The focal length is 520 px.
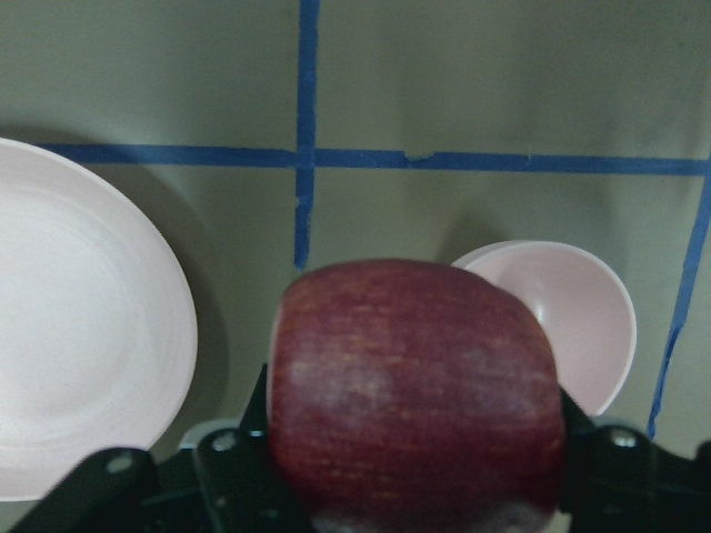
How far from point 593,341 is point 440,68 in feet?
0.588

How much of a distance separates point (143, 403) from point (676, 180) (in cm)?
34.4

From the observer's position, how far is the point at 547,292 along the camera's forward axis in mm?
309

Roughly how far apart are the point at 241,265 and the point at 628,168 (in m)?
0.234

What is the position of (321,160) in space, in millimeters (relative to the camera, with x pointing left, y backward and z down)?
(24, -285, -57)

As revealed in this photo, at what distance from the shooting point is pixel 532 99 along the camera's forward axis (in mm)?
292

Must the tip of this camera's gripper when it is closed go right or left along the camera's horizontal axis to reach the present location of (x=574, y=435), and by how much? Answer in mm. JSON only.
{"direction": "right", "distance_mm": 35}

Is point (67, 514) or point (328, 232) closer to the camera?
point (67, 514)

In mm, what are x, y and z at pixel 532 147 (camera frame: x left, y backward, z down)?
(-97, -299, -68)

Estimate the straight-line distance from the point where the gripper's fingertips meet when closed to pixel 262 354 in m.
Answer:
0.168

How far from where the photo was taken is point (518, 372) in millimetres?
115

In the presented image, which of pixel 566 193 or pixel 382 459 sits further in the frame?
pixel 566 193

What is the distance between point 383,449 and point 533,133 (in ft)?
0.790

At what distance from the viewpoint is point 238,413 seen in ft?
1.041

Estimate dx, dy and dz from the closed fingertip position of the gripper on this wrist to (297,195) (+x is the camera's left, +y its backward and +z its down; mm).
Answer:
(49, -129, -77)

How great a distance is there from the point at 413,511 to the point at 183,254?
0.221 meters

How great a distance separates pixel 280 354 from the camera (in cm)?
12.2

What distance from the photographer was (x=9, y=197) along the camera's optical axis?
265mm

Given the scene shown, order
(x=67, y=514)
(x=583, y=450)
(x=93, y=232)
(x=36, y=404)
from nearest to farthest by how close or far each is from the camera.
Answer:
(x=67, y=514) < (x=583, y=450) < (x=93, y=232) < (x=36, y=404)

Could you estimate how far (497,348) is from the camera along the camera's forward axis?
117 millimetres

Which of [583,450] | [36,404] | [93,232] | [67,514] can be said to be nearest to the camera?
[67,514]

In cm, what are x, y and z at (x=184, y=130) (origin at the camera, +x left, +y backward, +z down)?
(9.4, -27.2, -7.1)

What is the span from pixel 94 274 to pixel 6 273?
0.046 m

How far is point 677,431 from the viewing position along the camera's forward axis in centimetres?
36.5

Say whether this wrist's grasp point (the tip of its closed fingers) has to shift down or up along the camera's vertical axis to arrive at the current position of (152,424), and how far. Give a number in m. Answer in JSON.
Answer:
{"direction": "down", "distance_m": 0.054}

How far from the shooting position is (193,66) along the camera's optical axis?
0.265 m
